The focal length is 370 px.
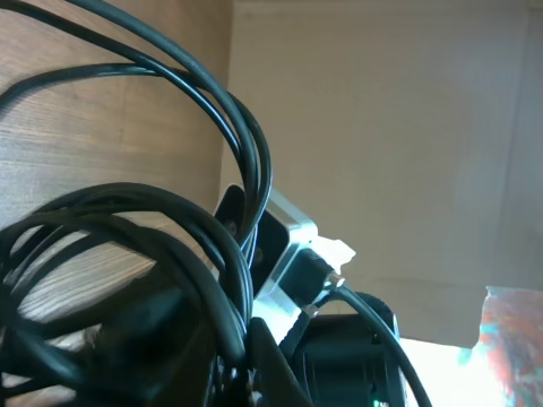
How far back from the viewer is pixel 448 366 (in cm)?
241.9

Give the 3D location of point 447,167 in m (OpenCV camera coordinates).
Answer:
(0.395, -0.081, 0.870)

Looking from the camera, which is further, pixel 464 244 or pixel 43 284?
pixel 464 244

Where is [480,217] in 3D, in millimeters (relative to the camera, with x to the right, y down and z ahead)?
(468, 32, 873)

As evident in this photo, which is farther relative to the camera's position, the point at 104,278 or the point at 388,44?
the point at 388,44

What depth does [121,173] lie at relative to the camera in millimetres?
475

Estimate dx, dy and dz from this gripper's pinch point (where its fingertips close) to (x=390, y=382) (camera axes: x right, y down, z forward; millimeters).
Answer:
(73, 62, 106)

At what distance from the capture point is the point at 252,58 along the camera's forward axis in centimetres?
89.9

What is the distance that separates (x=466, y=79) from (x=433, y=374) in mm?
2174

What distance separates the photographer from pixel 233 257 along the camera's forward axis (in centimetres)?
9.0

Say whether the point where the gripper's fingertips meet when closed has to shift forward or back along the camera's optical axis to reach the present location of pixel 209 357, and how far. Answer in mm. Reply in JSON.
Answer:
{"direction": "back", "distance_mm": 26}

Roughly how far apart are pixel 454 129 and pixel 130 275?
0.750m

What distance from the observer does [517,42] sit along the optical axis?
32.42 inches

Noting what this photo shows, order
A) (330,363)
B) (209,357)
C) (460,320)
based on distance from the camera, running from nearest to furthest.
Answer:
(209,357) → (330,363) → (460,320)

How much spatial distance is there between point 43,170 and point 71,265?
119 millimetres

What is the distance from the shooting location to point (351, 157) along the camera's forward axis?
89.6 centimetres

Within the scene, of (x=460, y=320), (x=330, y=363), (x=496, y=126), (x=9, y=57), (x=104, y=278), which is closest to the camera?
(x=330, y=363)

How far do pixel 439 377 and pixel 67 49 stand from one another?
273.6 centimetres

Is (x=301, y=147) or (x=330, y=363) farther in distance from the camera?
(x=301, y=147)

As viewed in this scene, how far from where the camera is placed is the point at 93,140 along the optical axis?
40.8 cm

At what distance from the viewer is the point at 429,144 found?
0.869 metres

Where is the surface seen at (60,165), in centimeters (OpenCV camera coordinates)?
(-21.9, -3.9, 36.0)

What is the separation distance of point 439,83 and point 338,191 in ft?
1.065

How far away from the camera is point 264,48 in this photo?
2.932 feet

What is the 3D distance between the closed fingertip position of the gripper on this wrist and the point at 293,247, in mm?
69

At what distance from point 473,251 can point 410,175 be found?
0.225 meters

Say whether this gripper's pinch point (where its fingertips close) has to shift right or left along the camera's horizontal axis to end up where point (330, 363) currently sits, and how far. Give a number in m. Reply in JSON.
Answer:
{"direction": "right", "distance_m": 0.043}
